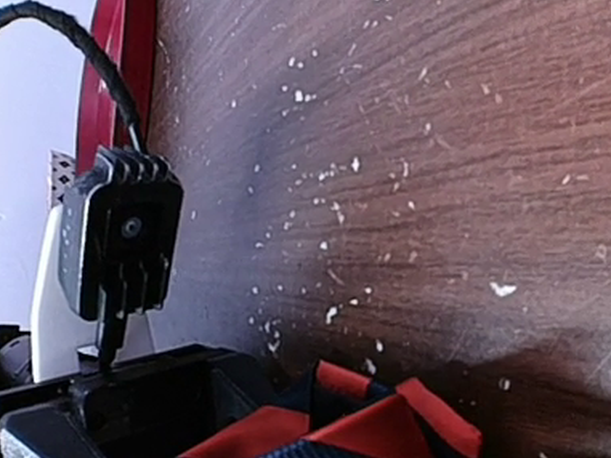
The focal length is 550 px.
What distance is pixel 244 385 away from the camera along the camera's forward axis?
18.2cm

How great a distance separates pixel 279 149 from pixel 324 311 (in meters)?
0.06

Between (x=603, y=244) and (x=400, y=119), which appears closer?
(x=603, y=244)

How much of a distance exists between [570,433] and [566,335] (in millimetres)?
19

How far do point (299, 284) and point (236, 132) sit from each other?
0.08 m

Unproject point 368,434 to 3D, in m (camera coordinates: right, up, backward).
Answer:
(0.011, -0.037, -0.093)

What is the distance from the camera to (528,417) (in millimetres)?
100

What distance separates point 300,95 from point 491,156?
9.1 cm

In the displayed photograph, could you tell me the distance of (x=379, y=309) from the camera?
0.14 metres

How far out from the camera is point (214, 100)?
26.4 cm

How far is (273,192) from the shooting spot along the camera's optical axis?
7.96 inches

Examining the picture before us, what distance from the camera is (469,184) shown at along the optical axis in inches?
4.60

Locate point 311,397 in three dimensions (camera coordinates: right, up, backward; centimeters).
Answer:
(0.1, -4.5, -14.1)

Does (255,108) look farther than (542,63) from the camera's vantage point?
Yes

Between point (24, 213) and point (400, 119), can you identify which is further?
point (24, 213)

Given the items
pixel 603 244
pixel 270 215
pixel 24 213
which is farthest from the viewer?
pixel 24 213

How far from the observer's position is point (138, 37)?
0.37 m

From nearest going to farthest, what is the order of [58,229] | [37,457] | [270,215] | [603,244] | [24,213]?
[603,244], [37,457], [58,229], [270,215], [24,213]

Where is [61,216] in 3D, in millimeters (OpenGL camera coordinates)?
(-78, 5, -163)

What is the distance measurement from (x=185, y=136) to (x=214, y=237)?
0.08 meters

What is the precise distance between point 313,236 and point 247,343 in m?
0.07

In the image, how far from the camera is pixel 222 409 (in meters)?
0.19

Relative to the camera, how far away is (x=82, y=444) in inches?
5.42
